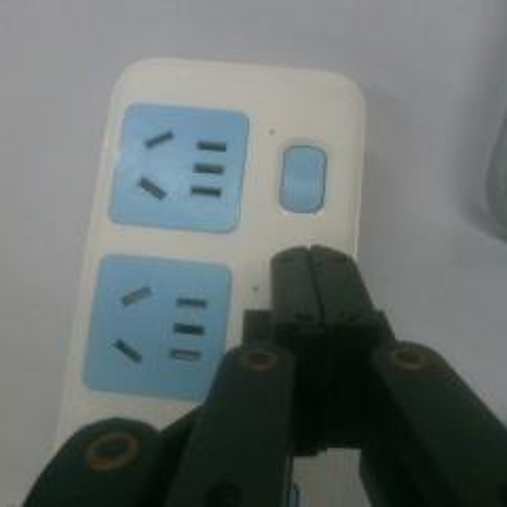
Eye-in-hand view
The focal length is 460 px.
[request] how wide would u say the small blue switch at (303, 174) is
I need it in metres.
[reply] approx. 0.011 m
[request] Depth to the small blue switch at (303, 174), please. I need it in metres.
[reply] approx. 0.122 m
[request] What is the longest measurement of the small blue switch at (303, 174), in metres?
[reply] approx. 0.018 m
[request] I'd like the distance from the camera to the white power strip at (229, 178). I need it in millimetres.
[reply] approx. 122 mm
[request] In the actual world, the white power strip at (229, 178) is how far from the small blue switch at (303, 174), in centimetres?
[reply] approx. 2.0 cm
